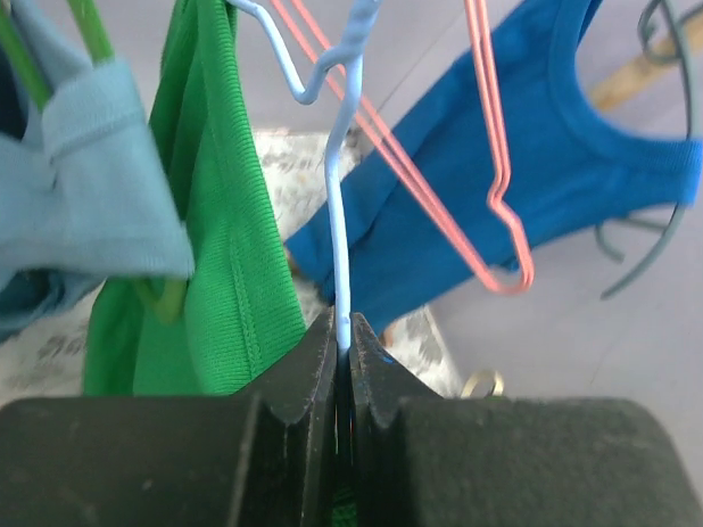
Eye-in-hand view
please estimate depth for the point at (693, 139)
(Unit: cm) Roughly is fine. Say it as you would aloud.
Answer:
thirty-three centimetres
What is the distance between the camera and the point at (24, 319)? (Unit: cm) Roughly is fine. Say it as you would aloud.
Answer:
twenty-nine centimetres
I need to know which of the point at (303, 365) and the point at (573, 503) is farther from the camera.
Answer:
the point at (303, 365)
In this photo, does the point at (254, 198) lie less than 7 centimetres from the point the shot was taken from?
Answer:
no
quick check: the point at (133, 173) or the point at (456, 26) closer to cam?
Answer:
the point at (133, 173)
